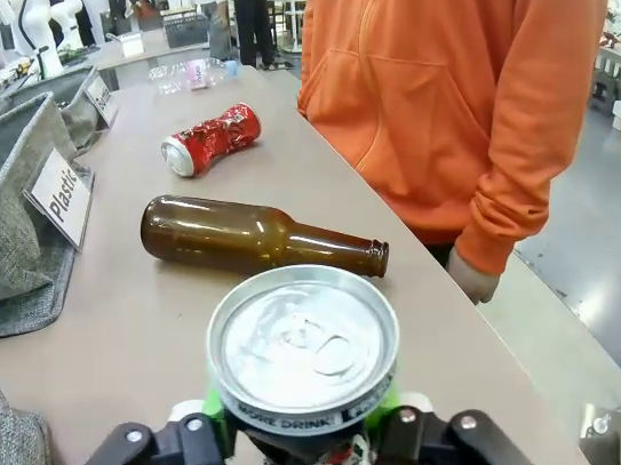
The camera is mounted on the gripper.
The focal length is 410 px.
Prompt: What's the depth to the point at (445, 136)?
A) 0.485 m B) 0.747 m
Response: A

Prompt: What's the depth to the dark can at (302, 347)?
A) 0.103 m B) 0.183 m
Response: A

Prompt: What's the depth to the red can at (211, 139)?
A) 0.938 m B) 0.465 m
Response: B

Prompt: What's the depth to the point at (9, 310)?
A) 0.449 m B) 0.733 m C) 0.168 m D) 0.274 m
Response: D

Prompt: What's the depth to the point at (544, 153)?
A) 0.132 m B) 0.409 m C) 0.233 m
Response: B

